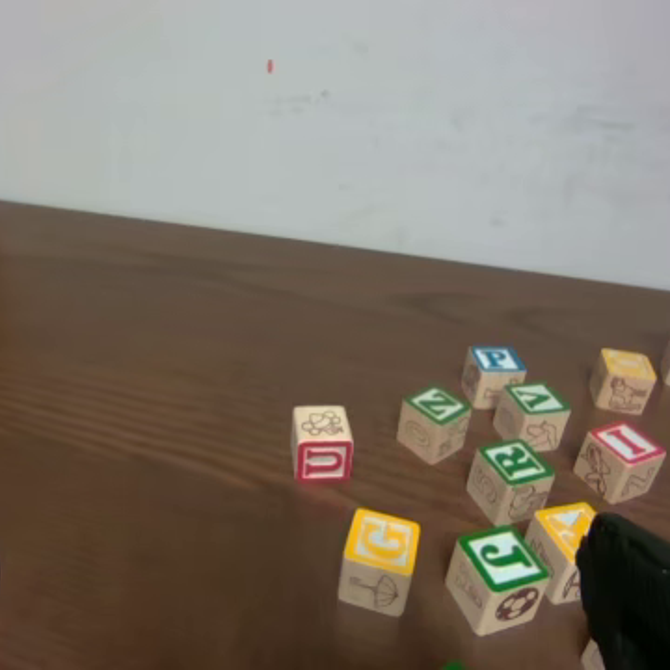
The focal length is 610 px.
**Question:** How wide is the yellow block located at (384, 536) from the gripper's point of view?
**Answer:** Roughly 2.9 centimeters.

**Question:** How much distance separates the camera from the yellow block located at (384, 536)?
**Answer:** Maybe 26.7 centimeters.

